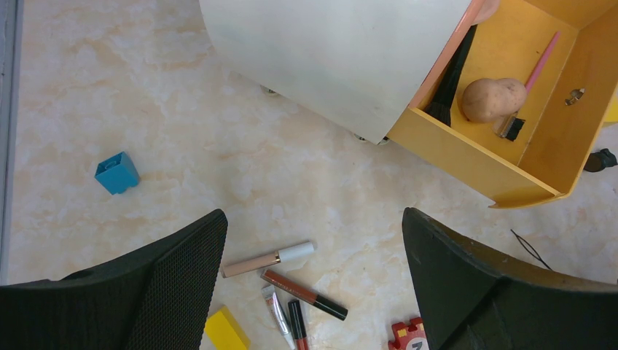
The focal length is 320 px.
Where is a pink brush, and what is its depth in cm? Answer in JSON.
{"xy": [541, 62], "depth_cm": 30.6}
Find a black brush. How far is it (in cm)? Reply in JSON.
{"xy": [439, 109], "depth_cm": 28.2}
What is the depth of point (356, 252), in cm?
36.6
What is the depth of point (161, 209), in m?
0.363
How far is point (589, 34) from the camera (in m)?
0.298
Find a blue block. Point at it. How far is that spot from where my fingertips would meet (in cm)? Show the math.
Where the fingertips would meet: at (314, 216), depth ~ 14.9 cm
Blue block: at (116, 175), depth ~ 34.3 cm
Ahead = object depth - fingertip depth = 34.3 - 14.9 = 19.4 cm
Right of the fingertips ~ -21.6 cm
Down from the fingertips ~ -1.9 cm
Distance = sqrt(ahead**2 + right**2 + down**2) = sqrt(19.4**2 + (-21.6)**2 + (-1.9)**2) = 29.1 cm
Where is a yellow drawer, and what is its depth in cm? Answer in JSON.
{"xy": [522, 171], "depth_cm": 21.4}
